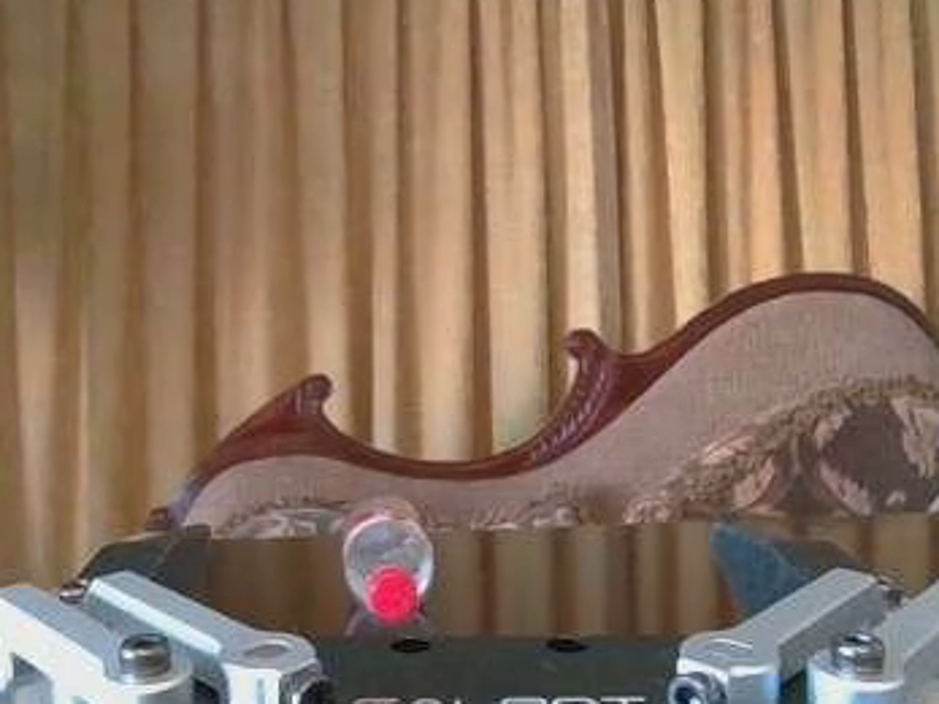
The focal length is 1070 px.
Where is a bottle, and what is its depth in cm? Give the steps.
Position in the image: (385, 542)
Opposite edges: (345, 561), (431, 561)
Size in the image = 431 − 345 = 86 px
True size ≈ 6.4 cm
Distance from the camera = focal length × true size / size in the image = 1070 × 6.4 / 86 = 79.6 cm
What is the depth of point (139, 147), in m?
2.697
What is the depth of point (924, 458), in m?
1.953
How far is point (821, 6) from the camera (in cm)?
285.3
